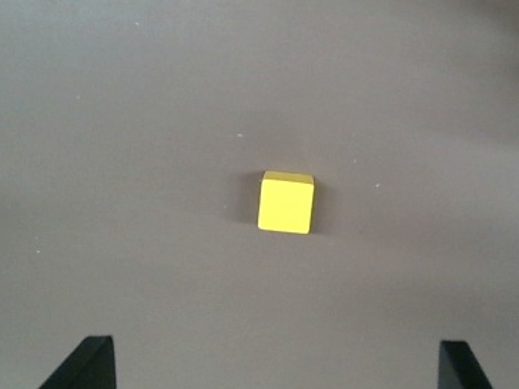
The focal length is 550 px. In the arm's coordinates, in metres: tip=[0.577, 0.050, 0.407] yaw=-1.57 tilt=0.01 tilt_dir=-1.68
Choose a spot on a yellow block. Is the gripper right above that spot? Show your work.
Yellow block: pixel (284, 211)
Where the gripper would land: (299, 164)
Offset right in the image ≈ -0.014 m
Offset up in the image ≈ -0.038 m
Image right, in the arm's axes = (cos(yaw), sin(yaw)) = (cos(-1.57), sin(-1.57)) = (0.001, -1.000)
Image up, in the arm's axes = (-sin(yaw), cos(yaw)) = (1.000, 0.001)
Move = offset right × image right + offset up × image up = -0.014 × (0.001, -1.000) + (-0.038) × (1.000, 0.001) = (-0.038, 0.014) m
Target = tip + move = (0.577, 0.050) + (-0.038, 0.014) = (0.539, 0.064) m
Length of the move = √((-0.038)² + 0.014²) = 0.040 m
Lined up (within 0.02 m)? 0.040 ≥ 0.02, so no
